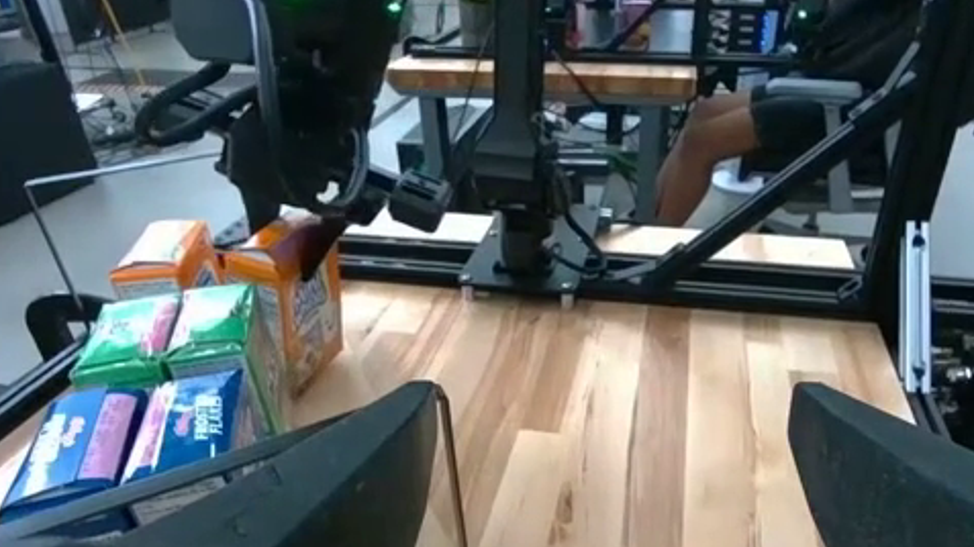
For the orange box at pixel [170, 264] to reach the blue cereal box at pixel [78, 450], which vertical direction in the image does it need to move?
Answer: down
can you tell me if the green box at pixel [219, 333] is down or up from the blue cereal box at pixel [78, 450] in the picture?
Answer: up
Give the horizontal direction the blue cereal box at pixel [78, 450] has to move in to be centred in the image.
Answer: right
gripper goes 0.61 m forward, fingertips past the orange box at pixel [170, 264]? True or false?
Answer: true
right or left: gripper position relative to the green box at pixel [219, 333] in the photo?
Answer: right
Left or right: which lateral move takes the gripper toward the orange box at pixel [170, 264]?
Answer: left
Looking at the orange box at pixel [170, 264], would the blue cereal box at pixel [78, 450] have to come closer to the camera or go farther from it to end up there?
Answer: farther
